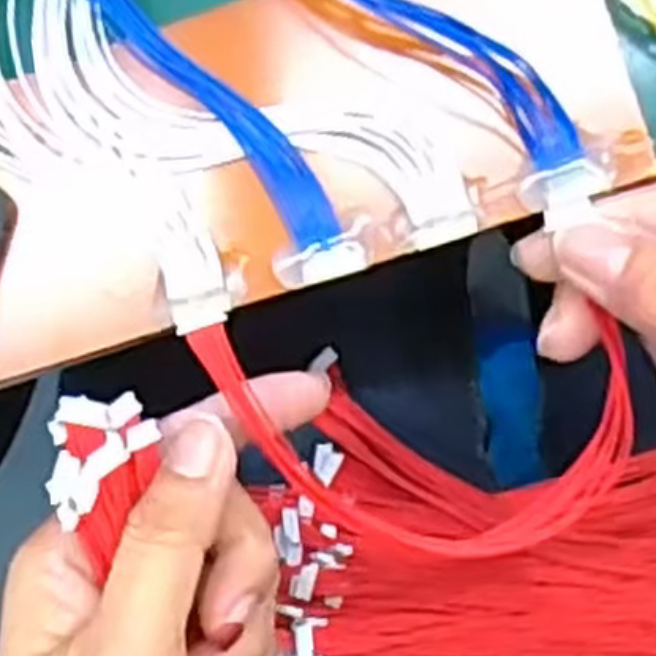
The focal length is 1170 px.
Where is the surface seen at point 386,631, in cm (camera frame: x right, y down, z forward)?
(2.0, 10.3, 39.6)

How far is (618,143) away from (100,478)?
0.148 m

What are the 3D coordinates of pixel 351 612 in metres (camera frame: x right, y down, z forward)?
(0.008, 0.095, 0.391)

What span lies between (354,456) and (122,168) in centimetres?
16.8

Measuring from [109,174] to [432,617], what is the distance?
0.200 m

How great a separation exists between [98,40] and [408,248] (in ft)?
0.306

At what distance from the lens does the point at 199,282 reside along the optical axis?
0.289 metres

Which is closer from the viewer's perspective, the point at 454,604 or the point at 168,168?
the point at 168,168

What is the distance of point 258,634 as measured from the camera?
1.000 feet

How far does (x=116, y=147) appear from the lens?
0.292 meters

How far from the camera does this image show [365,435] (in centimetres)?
42.5

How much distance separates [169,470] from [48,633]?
4.9cm

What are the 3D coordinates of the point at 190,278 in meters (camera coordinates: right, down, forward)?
(-0.034, -0.012, 0.289)

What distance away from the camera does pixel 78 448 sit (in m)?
0.279

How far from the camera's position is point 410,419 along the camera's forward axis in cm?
46.1

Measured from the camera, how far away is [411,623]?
0.401m

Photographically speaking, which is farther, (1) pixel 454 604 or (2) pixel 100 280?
(1) pixel 454 604

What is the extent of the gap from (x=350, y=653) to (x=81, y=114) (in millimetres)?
203

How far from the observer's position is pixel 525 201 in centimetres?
28.8

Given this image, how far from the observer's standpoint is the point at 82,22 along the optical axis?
292 millimetres

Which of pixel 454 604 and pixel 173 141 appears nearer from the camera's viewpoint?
pixel 173 141
